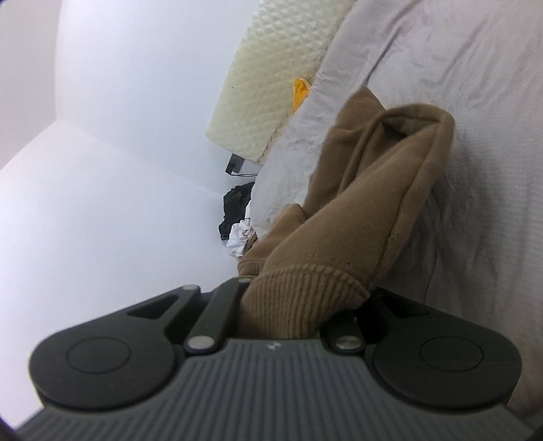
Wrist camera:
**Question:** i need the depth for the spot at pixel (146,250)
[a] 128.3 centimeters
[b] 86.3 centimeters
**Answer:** a

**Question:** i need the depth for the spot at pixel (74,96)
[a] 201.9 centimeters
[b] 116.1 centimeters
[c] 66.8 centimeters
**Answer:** b

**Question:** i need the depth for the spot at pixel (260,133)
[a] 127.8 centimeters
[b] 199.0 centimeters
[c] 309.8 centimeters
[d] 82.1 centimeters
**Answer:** a

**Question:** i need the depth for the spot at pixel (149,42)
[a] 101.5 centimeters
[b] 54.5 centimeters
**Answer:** a

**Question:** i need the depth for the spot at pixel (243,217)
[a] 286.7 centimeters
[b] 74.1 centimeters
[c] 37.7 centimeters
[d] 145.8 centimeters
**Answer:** d

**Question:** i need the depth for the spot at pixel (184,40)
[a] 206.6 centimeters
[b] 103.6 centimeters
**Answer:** b

